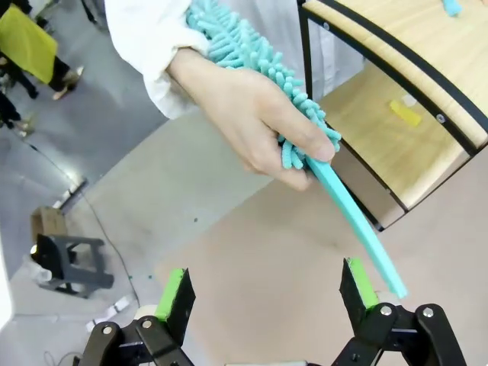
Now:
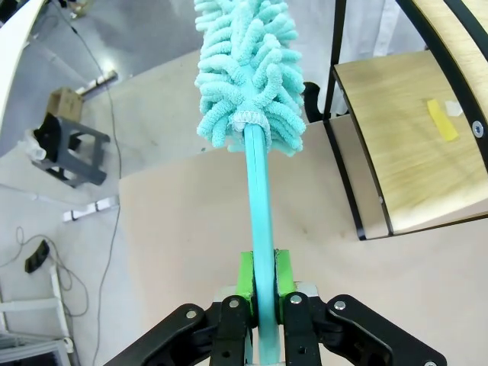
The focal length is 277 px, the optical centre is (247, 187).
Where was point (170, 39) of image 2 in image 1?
[124, 129]
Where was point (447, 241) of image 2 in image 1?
[447, 199]
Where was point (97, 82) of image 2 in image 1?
[71, 192]
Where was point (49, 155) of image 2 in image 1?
[55, 273]
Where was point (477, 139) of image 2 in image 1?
[442, 123]
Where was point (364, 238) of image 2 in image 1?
[383, 228]
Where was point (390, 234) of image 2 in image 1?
[405, 212]
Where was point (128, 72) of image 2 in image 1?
[96, 173]
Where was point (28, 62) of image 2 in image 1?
out of view
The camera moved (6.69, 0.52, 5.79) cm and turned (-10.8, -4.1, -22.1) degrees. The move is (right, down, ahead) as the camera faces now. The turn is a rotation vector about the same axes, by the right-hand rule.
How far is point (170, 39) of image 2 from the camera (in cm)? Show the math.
In image 1: (124, 129)
Lens distortion: too large to triangulate
Depth ≈ 175.5 cm
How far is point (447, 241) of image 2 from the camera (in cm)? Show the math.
In image 1: (447, 199)
Lens distortion: too large to triangulate
Depth ≈ 36.3 cm
